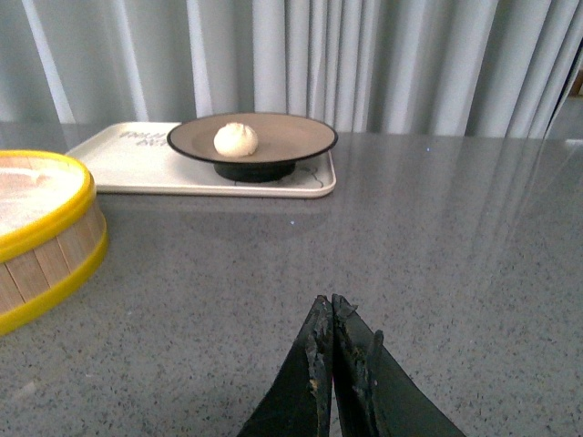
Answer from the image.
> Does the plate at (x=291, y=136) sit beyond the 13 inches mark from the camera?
yes
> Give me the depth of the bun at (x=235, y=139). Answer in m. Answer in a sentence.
In this image, the depth of the bun at (x=235, y=139) is roughly 0.477 metres.
